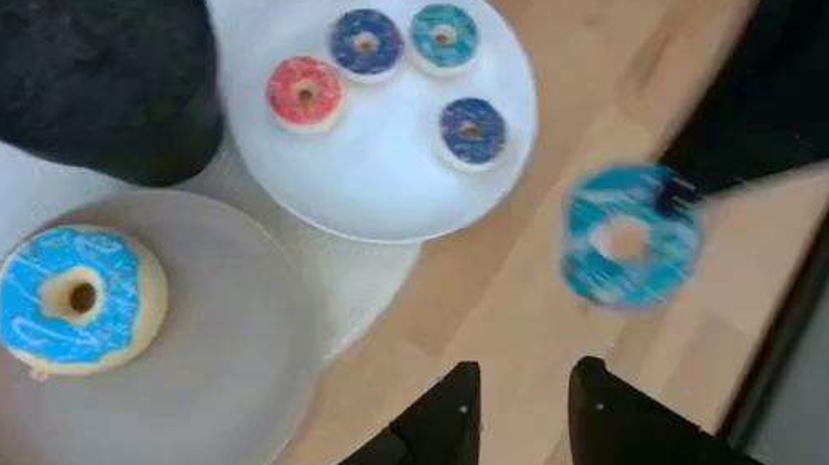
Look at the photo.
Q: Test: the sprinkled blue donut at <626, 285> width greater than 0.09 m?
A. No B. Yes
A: A
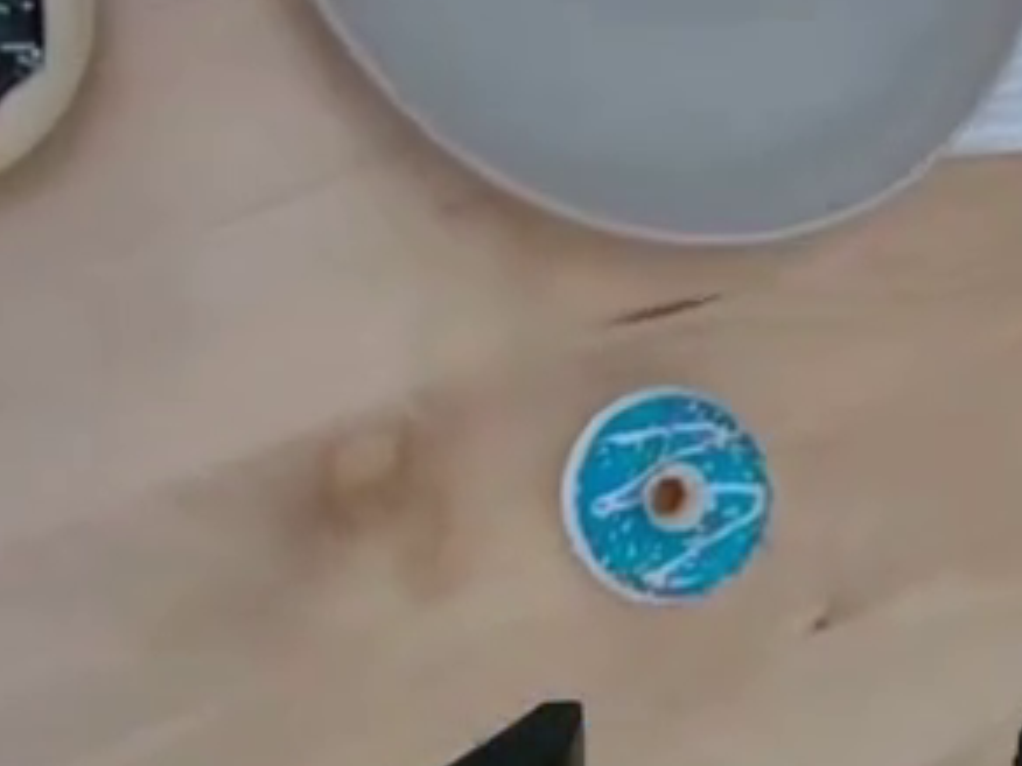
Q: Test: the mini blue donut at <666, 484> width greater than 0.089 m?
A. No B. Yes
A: A
